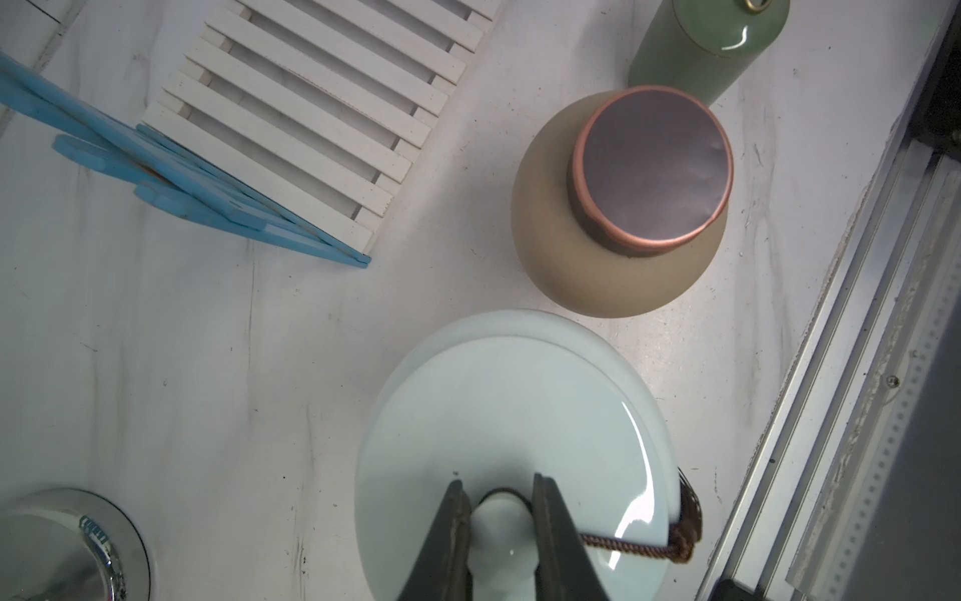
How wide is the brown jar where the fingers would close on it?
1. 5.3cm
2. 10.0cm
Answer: 2. 10.0cm
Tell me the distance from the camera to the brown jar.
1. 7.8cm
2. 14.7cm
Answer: 2. 14.7cm
